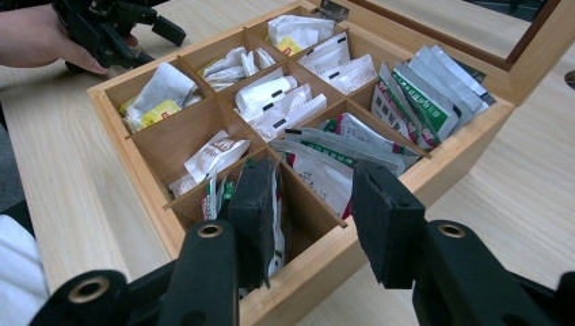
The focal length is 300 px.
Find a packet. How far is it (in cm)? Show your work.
Position in the image: (346, 150)
Opposite edges: (285, 133), (405, 168)
Size in the image = √((405 − 285)² + (168 − 133)²) = 125 px
Actual size ≈ 7.3 cm
Distance from the camera = focal length × actual size / size in the image = 300 × 7.3 / 125 = 17.5 cm
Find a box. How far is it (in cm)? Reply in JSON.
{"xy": [155, 151], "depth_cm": 22.1}
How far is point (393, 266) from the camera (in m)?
0.077
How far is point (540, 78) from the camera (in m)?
0.187
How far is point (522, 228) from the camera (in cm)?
21.9
